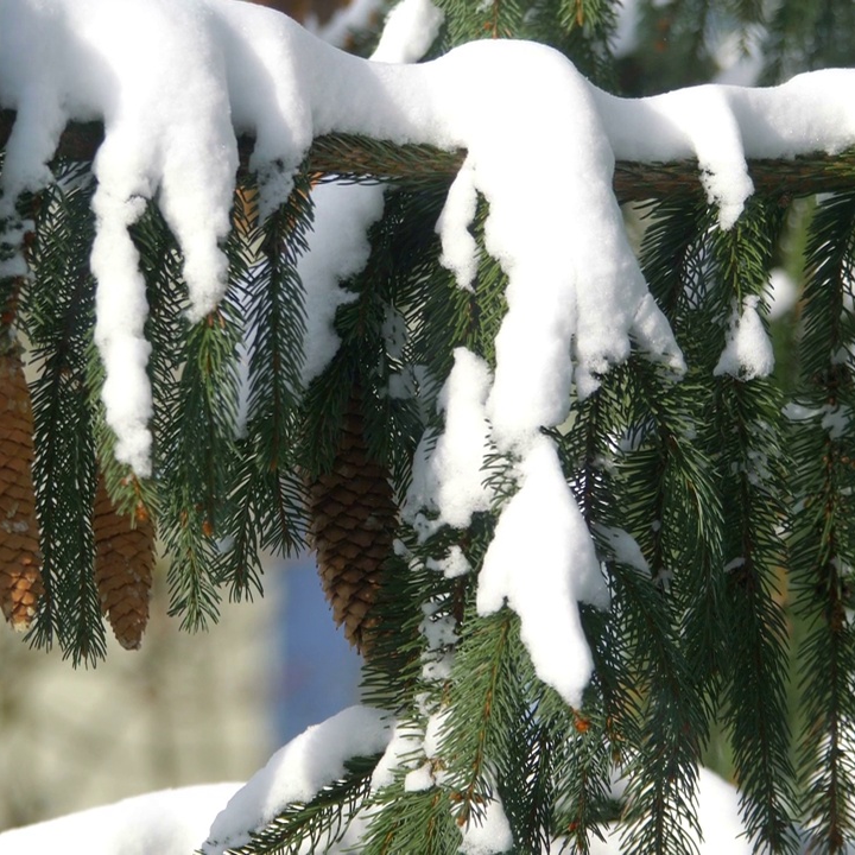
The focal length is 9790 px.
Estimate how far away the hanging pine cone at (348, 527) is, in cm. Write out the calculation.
Endpoints: (352, 397), (352, 644)
Real size ≈ 9.9 cm
Apparent size = 644 − 397 = 247 px
Distance = focal length × real size / apparent size = 9790 × 9.9 / 247 = 392.4 cm
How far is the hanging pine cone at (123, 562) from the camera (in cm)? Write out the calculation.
Endpoints: (100, 474), (132, 649)
Real size ≈ 7.0 cm
Apparent size = √((132 − 100)² + (649 − 474)²) = 178 px
Distance = focal length × real size / apparent size = 9790 × 7.0 / 178 = 385.0 cm
